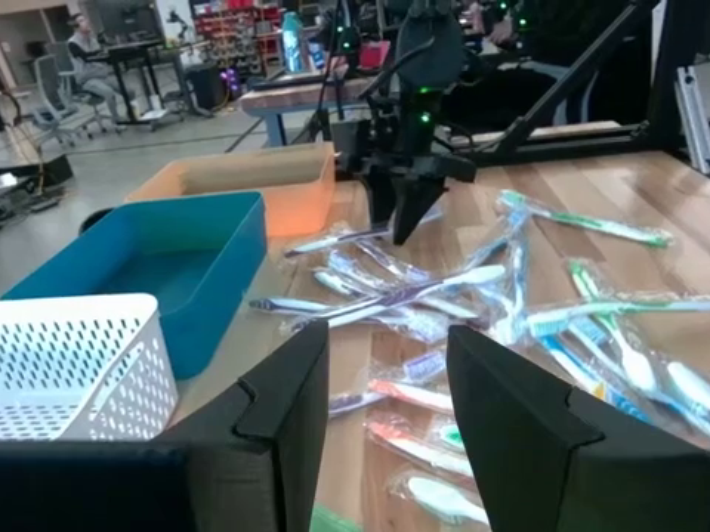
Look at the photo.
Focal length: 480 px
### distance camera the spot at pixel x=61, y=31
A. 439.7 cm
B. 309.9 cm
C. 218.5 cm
A

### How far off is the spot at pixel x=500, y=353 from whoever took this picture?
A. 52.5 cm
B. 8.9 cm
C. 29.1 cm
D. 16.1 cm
B

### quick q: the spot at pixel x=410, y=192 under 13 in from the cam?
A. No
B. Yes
A

